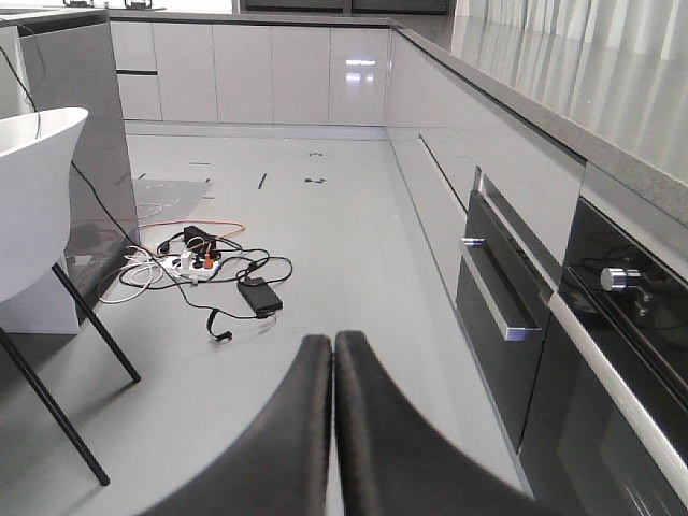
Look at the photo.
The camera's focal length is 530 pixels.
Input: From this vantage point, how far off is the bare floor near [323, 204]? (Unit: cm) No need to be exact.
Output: 274 centimetres
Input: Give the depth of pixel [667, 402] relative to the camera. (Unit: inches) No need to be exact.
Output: 24 inches
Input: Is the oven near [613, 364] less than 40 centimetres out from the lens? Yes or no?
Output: No
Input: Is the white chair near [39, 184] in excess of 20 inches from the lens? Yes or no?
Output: Yes
